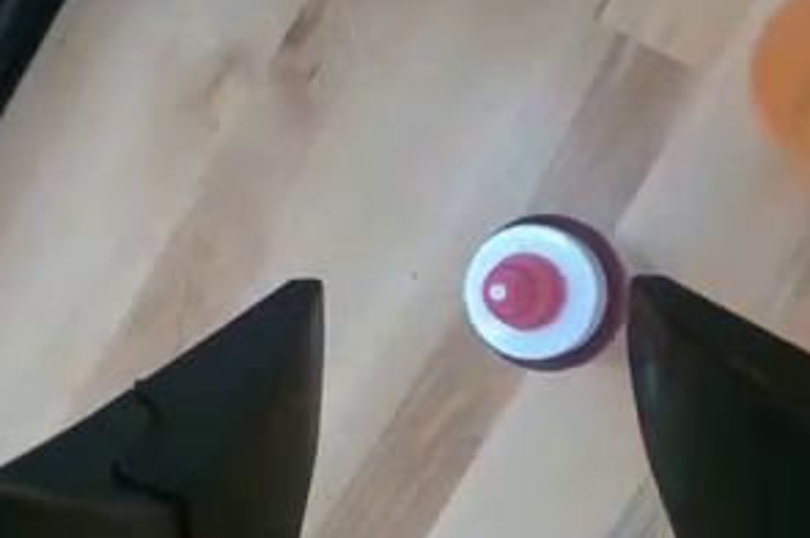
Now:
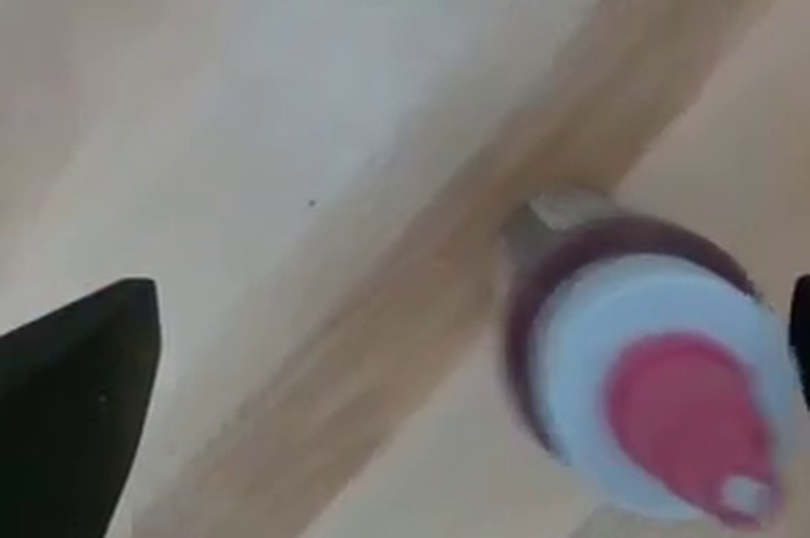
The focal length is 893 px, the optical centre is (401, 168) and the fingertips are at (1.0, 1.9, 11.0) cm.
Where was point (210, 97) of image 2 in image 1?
[339, 215]
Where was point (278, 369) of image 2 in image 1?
[404, 398]
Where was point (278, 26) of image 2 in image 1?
[376, 162]
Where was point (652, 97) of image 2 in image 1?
[626, 167]
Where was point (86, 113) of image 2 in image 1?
[265, 239]
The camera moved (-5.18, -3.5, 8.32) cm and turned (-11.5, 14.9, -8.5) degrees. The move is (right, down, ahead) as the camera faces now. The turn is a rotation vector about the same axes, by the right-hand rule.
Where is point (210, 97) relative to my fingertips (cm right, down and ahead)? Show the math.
Match in image 1: (339, 215)
Lens distortion: small
Corrected for the turn = (339, 215) rotated by (11.5, -14.9, 8.5) degrees = (101, 3)
Shift in x = 101 − 210 = -109 px
Pixels from centre = 101 − 401 = -300 px
Depth = (focal length × move right − pixels from centre × move ahead) ÷ shift = (893 × (-5.18) − (-300) × 8.32) ÷ (-109) = (-4625.74 − (-2496)) ÷ (-109) = -2129.74 ÷ (-109) = 19.5 cm
Right of the camera = (x − centre x) × depth ÷ focal length = (210 − 401) × 19.5 ÷ 893 = -4.2 cm
Down from the camera = (y − centre y) × depth ÷ focal length = (97 − 168) × 19.5 ÷ 893 = -1.6 cm
Offset = (right, down, depth) − fingertips = (-4.2, -1.6, 19.5) − (1.0, 1.9, 11.0) = (-5.2, -3.5, 8.5) cm
Would the fingertips close on that exact spot? no
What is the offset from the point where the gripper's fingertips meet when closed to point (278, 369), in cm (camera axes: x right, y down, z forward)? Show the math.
Match in image 1: (404, 398)
Lens distortion: small
Corrected for the turn = (404, 398) rotated by (11.5, -14.9, 8.5) degrees = (149, 199)
Shift in y = 199 − 369 = -170 px
Pixels from centre = 199 − 168 = 31 px
Depth = (focal length × move down − pixels from centre × move ahead) ÷ shift = (893 × (-3.5) − 31 × 8.32) ÷ (-170) = (-3125.5 − 257.92) ÷ (-170) = -3383.42 ÷ (-170) = 19.9 cm
Right of the camera = (x − centre x) × depth ÷ focal length = (278 − 401) × 19.9 ÷ 893 = -2.7 cm
Down from the camera = (y − centre y) × depth ÷ focal length = (369 − 168) × 19.9 ÷ 893 = 4.5 cm
Offset = (right, down, depth) − fingertips = (-2.7, 4.5, 19.9) − (1.0, 1.9, 11.0) = (-3.7, 2.6, 8.9) cm
Would the fingertips close on that exact spot? no
